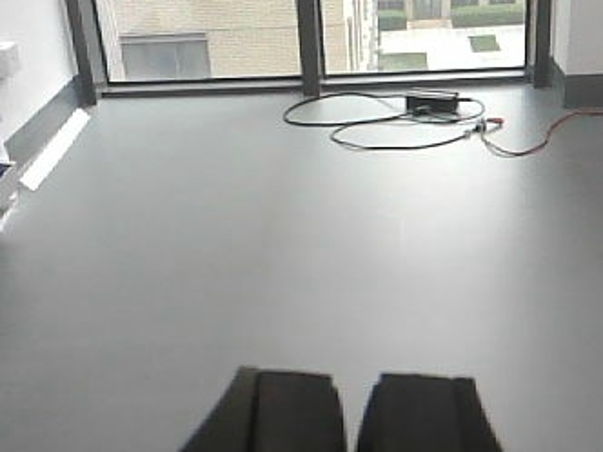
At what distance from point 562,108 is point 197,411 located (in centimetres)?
183.6

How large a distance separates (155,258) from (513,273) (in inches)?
33.61

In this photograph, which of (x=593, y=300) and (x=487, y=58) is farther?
(x=487, y=58)

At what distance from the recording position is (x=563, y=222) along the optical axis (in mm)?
2189

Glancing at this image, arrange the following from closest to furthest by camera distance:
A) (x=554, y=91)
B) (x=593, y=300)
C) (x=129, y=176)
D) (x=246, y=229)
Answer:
(x=593, y=300) < (x=246, y=229) < (x=129, y=176) < (x=554, y=91)

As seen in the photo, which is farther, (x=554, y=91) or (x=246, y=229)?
(x=554, y=91)

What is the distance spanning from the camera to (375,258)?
2101 millimetres

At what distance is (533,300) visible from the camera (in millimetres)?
1876

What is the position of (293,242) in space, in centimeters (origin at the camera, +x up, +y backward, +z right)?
(-4.0, -222.0, -1.9)

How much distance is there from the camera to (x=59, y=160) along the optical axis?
2.898 m

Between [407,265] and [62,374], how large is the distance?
79.2 centimetres

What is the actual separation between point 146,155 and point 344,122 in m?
0.657

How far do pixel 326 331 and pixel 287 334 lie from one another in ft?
0.258

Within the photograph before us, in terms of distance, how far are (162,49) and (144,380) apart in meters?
1.951

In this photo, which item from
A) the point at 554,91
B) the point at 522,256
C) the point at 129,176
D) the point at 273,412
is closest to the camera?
the point at 273,412

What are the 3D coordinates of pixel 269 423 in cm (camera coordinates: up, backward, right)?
(-2.4, -10.8, -0.4)

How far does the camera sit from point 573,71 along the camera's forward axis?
291.5cm

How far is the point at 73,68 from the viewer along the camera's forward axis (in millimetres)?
3349

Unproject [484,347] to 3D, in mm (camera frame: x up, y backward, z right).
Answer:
(-237, -1735, 355)

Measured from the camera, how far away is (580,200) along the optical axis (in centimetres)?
230.4

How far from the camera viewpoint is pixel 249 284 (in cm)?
205.0

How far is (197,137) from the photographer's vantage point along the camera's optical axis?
301.0cm

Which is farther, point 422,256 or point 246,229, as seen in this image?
point 246,229
